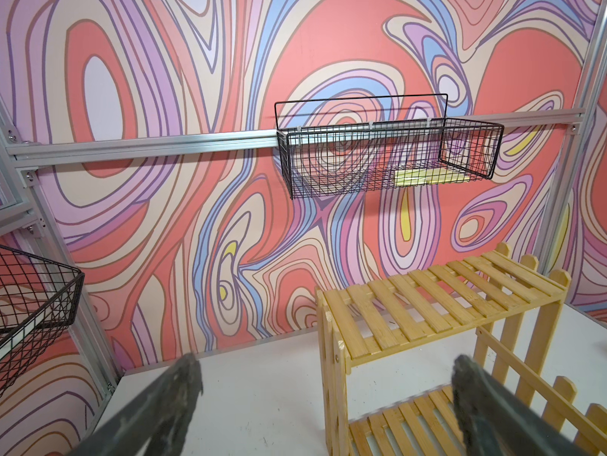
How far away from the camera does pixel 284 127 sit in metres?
0.530

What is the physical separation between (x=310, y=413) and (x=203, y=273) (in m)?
0.349

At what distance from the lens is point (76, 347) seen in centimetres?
55.5

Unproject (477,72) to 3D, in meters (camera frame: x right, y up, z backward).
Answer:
(0.400, 0.335, -0.551)

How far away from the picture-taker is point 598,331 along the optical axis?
0.556 m

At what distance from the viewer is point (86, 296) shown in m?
0.554

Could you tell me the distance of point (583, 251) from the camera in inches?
25.39

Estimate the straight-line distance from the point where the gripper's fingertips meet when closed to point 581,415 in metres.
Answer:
0.408

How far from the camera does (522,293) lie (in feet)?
0.926

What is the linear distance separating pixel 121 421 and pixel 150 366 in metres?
0.688

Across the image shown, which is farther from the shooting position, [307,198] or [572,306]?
[572,306]

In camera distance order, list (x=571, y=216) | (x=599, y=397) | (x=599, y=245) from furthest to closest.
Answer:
1. (x=571, y=216)
2. (x=599, y=245)
3. (x=599, y=397)

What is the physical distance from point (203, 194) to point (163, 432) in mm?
499

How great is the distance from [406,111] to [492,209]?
0.384 metres

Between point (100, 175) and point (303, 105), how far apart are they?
0.400 m

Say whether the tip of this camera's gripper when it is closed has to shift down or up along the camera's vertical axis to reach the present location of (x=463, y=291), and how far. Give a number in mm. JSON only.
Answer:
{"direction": "down", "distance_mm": 23}

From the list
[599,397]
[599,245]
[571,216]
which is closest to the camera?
[599,397]

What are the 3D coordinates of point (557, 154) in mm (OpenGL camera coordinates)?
(708, 192, -652)

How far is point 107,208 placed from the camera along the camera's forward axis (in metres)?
0.515

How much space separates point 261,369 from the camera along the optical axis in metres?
0.574

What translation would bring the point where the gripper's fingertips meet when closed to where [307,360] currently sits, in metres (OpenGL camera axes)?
(0.004, -0.231, -0.485)

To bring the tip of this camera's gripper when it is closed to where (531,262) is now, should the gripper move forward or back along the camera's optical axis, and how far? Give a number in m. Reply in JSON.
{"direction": "forward", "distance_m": 0.223}

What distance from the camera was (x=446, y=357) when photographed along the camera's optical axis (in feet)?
1.780

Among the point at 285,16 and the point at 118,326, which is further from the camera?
the point at 118,326

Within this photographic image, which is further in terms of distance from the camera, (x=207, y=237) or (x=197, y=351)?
(x=197, y=351)

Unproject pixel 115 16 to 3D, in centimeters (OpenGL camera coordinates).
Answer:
(-29.7, 31.6, -42.3)

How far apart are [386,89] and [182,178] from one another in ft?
1.506
